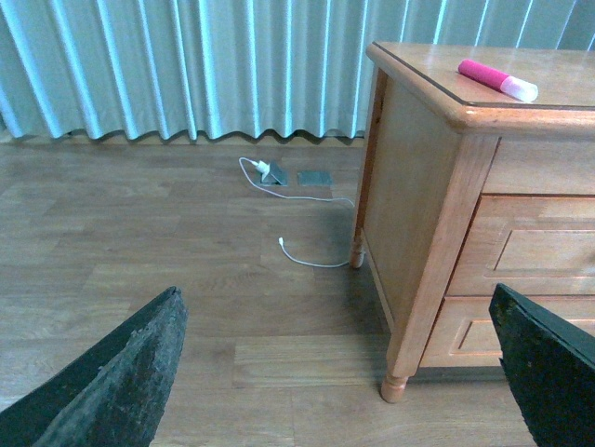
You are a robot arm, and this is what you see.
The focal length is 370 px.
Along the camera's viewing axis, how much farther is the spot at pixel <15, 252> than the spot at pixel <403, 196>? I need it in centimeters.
41.4 cm

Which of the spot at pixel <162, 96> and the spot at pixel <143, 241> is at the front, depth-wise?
the spot at pixel <143, 241>

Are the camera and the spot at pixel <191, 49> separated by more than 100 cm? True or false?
true

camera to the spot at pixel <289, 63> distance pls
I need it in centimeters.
148.3 cm

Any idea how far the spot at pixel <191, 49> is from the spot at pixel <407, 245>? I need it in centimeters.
128.4 cm

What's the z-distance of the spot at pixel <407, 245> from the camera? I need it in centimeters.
52.4 cm

